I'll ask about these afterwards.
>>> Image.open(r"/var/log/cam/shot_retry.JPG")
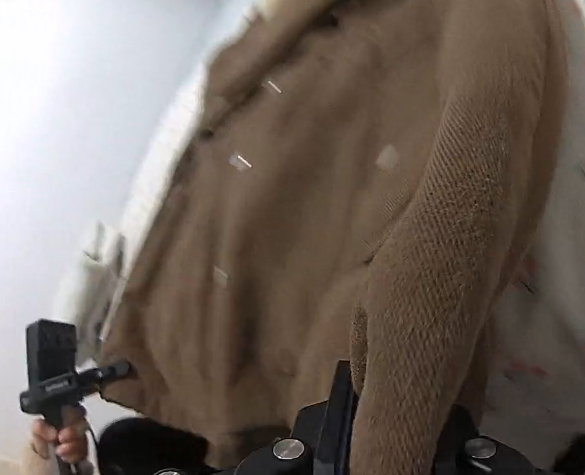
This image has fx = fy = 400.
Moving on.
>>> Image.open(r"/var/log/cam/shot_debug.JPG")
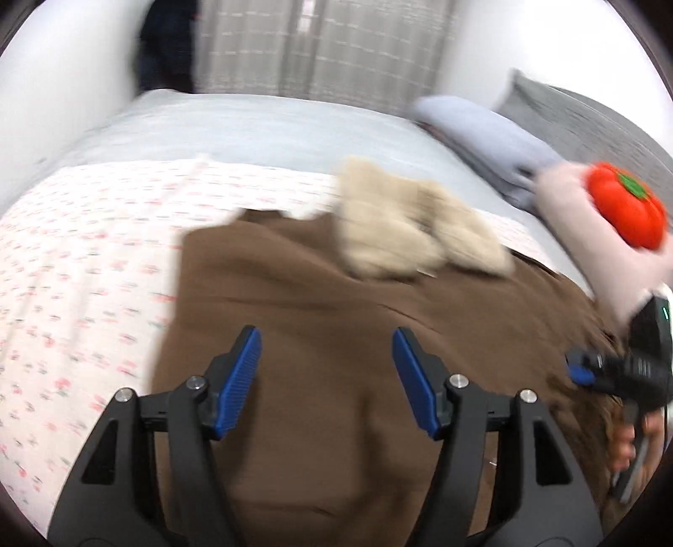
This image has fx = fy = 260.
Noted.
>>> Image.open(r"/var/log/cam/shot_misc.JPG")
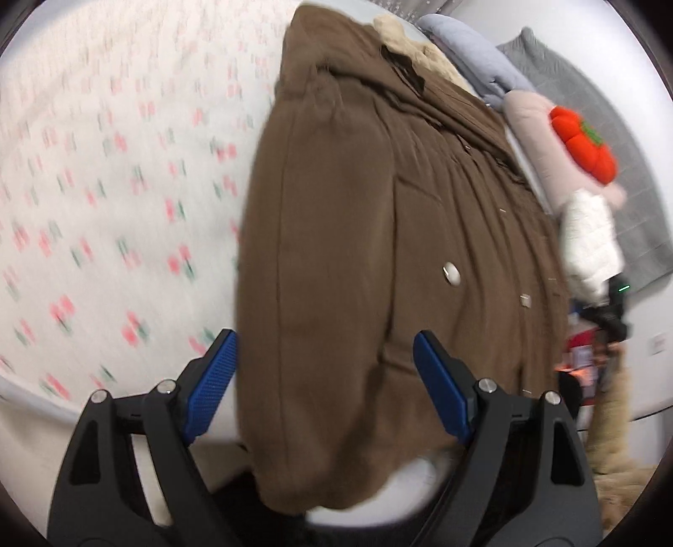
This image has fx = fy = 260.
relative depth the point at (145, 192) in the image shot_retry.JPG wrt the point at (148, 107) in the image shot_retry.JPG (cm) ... -94.3
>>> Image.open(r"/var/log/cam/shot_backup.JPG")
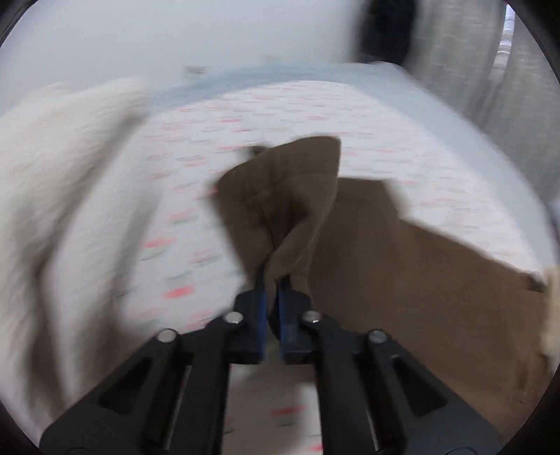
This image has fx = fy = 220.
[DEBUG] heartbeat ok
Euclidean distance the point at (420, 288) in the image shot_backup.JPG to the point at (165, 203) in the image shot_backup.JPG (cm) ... 19.9
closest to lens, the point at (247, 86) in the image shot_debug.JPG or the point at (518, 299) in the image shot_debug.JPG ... point at (518, 299) in the image shot_debug.JPG
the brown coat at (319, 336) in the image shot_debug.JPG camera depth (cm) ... 19.1
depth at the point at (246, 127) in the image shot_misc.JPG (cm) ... 15.5
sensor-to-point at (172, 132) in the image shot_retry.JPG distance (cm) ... 94.7
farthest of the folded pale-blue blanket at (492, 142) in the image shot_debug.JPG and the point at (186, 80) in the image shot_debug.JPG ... point at (186, 80) in the image shot_debug.JPG
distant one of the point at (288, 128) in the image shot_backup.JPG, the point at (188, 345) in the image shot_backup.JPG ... point at (288, 128) in the image shot_backup.JPG
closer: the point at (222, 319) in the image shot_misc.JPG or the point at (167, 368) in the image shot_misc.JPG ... point at (167, 368) in the image shot_misc.JPG
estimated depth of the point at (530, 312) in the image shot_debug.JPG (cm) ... 26.7
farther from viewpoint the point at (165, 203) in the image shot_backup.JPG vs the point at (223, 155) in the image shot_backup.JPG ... point at (223, 155) in the image shot_backup.JPG
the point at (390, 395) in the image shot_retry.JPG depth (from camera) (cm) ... 7.7
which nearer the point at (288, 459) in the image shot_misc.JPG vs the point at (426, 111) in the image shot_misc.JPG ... point at (288, 459) in the image shot_misc.JPG
